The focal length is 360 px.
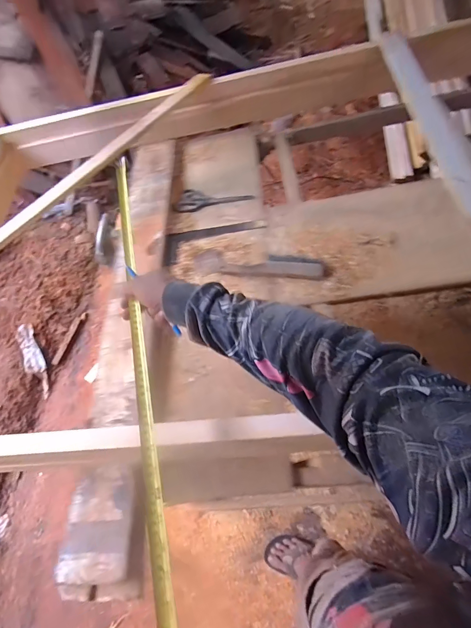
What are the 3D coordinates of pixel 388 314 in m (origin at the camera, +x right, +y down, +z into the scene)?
(0.630, 0.003, 1.473)

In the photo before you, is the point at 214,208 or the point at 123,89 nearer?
the point at 214,208

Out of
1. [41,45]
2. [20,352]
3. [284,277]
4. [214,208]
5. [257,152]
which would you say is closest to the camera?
[284,277]

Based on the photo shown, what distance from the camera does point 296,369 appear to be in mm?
346

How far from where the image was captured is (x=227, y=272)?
2.612ft

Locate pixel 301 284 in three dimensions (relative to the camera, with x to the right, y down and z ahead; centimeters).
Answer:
(14.0, -6.3, 75.6)

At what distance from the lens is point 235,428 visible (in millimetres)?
477

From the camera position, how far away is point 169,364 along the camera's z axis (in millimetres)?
700

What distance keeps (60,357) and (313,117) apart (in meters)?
2.305

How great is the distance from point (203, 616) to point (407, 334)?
1235 millimetres

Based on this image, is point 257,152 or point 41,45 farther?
point 41,45

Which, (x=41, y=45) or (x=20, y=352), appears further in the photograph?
(x=41, y=45)

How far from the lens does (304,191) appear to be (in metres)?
2.090

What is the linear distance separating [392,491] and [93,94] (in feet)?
8.988

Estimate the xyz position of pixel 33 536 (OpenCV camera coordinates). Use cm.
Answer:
(-77.7, 85.5, 136.9)

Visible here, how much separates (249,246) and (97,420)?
0.492 meters

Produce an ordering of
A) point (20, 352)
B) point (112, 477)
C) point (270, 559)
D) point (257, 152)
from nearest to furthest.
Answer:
point (112, 477) → point (257, 152) → point (270, 559) → point (20, 352)

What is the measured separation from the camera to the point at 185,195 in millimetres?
991

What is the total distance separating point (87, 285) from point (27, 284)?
311mm

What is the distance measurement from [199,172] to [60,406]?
1.225 metres

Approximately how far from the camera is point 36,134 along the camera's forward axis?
3.770 feet

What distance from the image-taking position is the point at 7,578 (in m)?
1.331

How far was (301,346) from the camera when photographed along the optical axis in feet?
1.117
